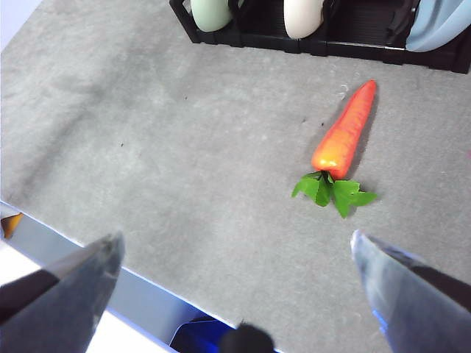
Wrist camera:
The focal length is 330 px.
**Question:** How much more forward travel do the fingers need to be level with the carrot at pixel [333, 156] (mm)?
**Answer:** 219mm.

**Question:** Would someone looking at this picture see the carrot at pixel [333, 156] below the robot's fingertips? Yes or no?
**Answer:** No.

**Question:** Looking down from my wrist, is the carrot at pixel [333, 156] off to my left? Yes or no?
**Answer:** No.

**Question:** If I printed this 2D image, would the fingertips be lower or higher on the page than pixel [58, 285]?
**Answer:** Higher.

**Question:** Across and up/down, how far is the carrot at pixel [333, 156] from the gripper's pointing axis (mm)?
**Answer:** 97mm to the right / 35mm down.

